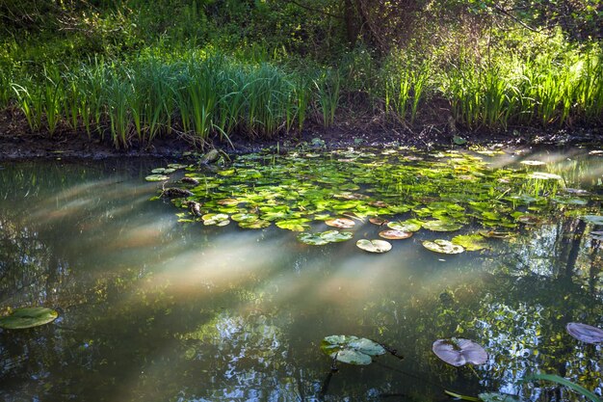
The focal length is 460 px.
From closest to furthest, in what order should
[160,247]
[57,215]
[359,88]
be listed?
[160,247]
[57,215]
[359,88]

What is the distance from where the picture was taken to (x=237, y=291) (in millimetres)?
1919

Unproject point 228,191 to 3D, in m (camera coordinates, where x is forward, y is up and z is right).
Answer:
(3.23, 0.07, -0.51)

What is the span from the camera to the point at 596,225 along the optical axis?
2.62 m

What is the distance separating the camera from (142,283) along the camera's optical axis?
6.51ft

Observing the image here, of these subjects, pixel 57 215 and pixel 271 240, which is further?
pixel 57 215

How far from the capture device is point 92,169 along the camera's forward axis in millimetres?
4055

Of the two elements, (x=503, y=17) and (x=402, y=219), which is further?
(x=503, y=17)

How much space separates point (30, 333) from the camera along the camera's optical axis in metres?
1.60

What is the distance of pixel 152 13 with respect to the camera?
306 inches

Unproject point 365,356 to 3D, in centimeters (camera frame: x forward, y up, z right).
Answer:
(144, -49, 20)

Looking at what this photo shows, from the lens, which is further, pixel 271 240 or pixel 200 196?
pixel 200 196

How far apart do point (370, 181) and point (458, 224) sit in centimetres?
102

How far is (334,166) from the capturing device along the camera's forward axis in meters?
4.06

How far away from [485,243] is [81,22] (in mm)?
6461

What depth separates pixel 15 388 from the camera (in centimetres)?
133

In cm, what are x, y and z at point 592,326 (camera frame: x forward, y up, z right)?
(164, -45, 104)

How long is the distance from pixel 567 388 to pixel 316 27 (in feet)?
22.7

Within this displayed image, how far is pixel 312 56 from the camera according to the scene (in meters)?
7.03

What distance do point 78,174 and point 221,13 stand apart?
5466mm

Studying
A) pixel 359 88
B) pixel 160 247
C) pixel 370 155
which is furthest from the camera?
pixel 359 88

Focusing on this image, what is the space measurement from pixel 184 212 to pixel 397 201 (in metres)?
1.37

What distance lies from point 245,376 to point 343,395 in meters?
0.30
